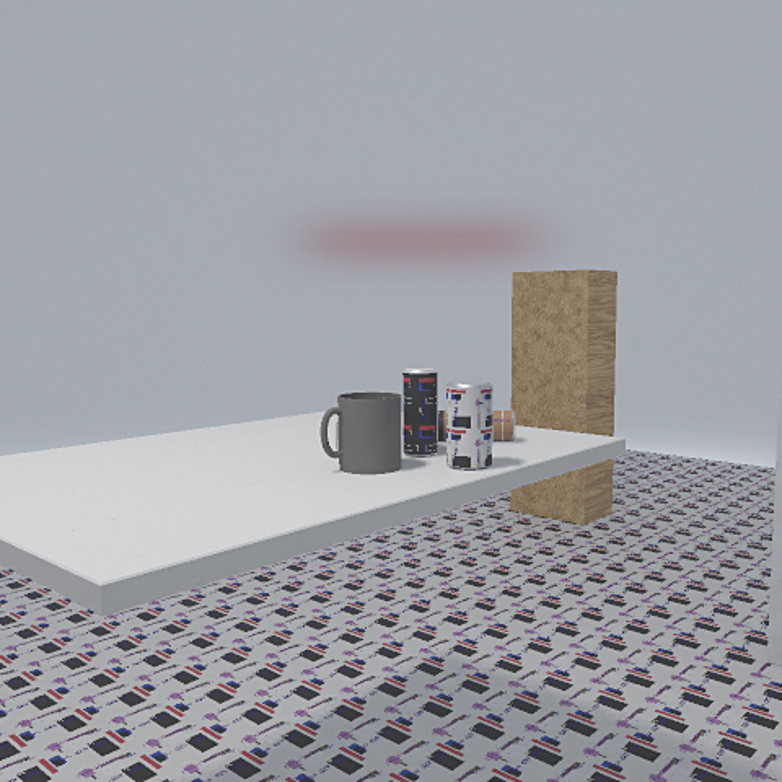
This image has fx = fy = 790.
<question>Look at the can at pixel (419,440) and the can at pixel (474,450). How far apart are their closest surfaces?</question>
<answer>55 millimetres.</answer>
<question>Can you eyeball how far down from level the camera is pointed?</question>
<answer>6 deg.</answer>
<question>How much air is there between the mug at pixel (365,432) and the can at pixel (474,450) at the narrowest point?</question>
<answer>64 millimetres.</answer>
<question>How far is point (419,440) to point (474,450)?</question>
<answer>124 millimetres.</answer>
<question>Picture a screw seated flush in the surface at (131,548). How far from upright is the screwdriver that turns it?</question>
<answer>0 deg.</answer>
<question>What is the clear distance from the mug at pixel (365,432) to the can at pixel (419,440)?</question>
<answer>51 millimetres.</answer>
